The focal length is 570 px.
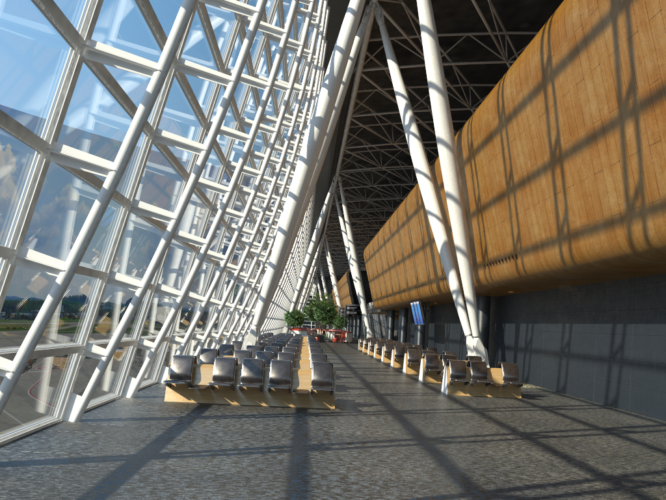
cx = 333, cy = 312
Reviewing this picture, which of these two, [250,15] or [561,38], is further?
[561,38]

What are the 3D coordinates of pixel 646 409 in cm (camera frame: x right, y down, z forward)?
(675, 210, 1234)

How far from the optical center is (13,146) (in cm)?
531

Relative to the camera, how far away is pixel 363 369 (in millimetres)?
21412

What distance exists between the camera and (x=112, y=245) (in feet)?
27.8

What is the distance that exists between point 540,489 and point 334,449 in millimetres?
2589

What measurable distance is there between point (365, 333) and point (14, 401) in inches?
2097

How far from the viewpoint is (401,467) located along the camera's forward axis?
6.69 meters

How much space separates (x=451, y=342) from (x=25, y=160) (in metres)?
25.3

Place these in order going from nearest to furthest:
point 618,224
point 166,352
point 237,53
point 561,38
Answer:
point 618,224
point 561,38
point 237,53
point 166,352

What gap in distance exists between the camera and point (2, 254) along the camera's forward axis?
556cm

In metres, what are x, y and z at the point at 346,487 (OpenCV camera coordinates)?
(0.13, 1.75, 5.75)

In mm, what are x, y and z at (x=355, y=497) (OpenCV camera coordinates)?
(212, 1748, 5412)

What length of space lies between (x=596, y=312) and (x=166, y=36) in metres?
11.9

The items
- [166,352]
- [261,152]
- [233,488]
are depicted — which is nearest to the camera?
[233,488]

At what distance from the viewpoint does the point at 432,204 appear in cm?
2092

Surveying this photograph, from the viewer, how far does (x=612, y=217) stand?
10.5 m

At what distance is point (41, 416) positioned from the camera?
7850 mm

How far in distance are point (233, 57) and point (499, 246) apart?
29.0 feet

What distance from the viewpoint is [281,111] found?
14.0 meters

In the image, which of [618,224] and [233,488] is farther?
[618,224]

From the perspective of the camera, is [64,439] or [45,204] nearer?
[45,204]

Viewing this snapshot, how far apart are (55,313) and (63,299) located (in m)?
0.21
